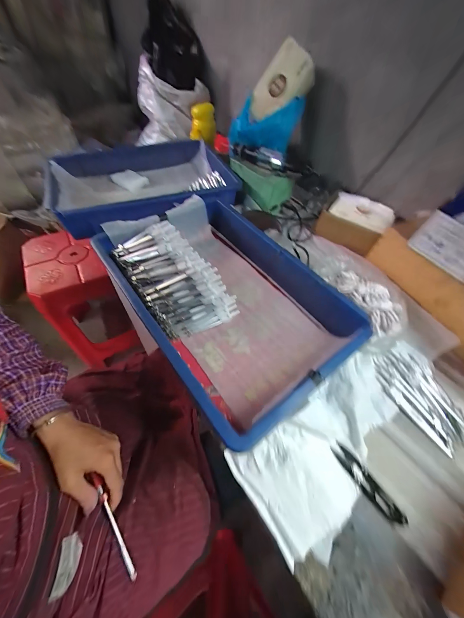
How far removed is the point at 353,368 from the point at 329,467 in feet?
0.478

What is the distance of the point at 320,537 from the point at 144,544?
0.224 meters

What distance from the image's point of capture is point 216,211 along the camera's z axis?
48.6 centimetres

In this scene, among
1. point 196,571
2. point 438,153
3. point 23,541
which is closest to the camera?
point 23,541

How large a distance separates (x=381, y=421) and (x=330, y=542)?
16.6 cm

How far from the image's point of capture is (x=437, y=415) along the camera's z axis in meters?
0.326

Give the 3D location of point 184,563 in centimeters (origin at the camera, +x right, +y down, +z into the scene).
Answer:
(-6.5, 34.8, 29.7)

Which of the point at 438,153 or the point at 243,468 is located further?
the point at 438,153

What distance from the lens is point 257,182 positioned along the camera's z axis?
52.6cm

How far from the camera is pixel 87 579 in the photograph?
0.851 ft

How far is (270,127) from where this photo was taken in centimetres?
53.9

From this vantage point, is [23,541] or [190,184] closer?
[23,541]

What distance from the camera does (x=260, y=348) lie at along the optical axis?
36.2cm

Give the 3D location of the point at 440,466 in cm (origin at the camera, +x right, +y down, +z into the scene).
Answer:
(28.4, 21.4, 29.8)

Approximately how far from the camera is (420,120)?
40.6 centimetres

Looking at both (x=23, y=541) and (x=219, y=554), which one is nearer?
(x=23, y=541)

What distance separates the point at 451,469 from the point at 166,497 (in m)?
0.392

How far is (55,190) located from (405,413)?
78.0 cm

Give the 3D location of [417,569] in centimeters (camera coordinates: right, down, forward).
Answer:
(20.6, 29.0, 24.2)

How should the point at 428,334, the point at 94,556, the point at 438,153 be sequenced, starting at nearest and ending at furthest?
the point at 94,556 → the point at 428,334 → the point at 438,153

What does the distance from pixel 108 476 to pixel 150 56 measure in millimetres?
1198

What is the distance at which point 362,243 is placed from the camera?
1.628 ft

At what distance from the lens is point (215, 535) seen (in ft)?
2.078
